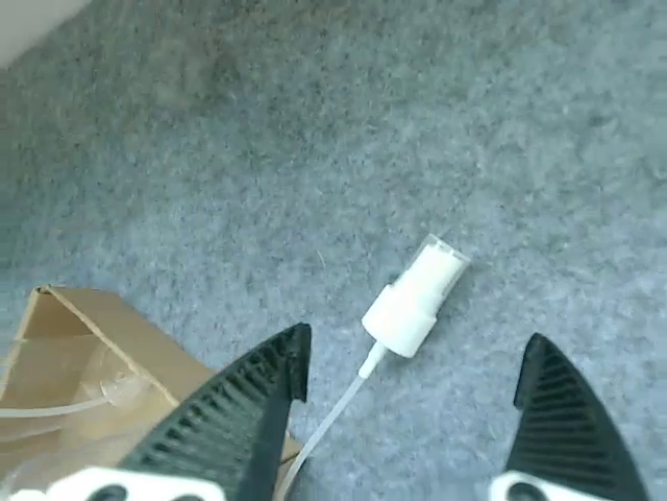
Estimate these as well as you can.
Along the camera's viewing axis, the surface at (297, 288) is 20.5 centimeters out.
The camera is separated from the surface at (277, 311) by 20.9 centimeters.
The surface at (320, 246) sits 20.2 centimeters from the camera.
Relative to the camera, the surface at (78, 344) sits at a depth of 25.3 centimeters.
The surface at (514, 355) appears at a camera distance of 16.0 centimeters.
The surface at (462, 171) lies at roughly 17.5 centimeters from the camera.
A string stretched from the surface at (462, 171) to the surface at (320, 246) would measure 6.6 centimeters.
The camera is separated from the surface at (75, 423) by 26.5 centimeters.
